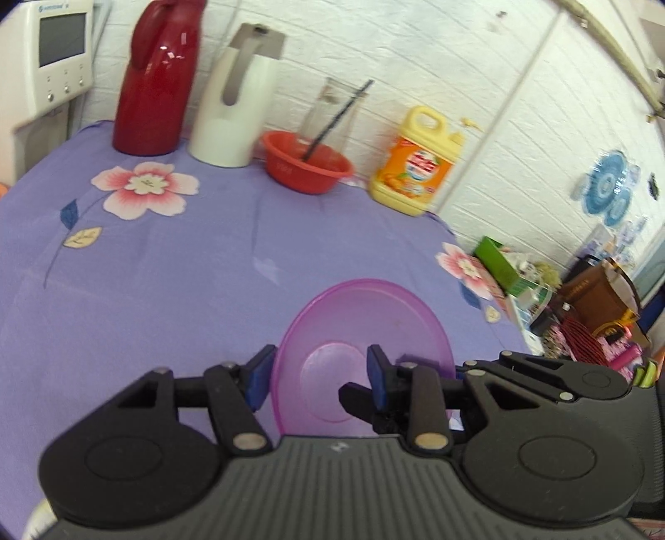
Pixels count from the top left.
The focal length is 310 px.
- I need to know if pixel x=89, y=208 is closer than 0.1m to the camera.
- Nope.
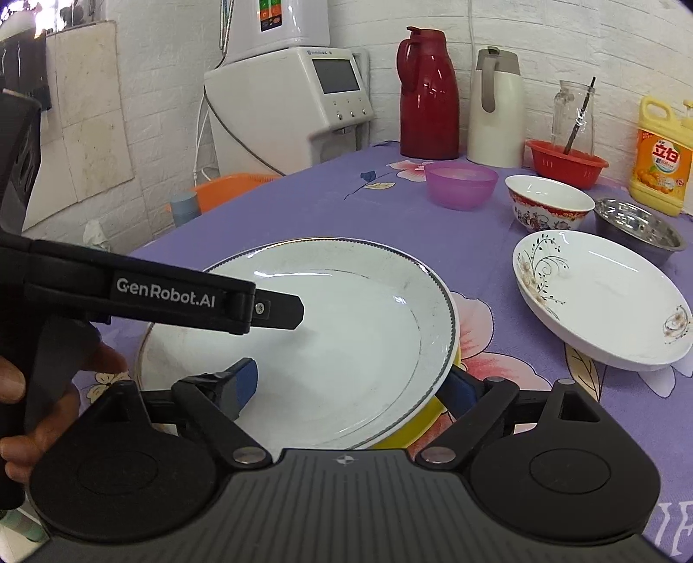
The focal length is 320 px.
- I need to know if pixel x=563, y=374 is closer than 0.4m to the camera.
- Yep.
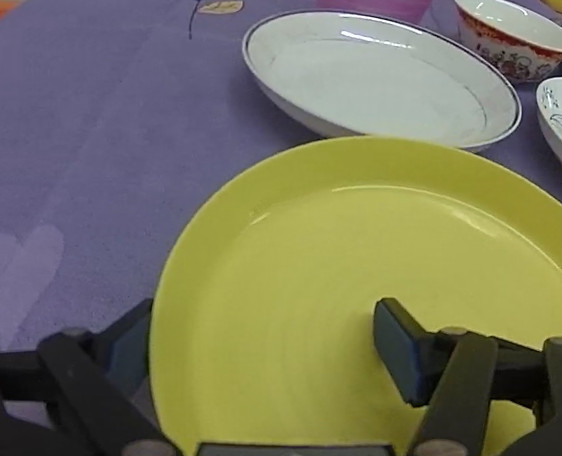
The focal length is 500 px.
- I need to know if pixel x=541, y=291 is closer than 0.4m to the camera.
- Yep.
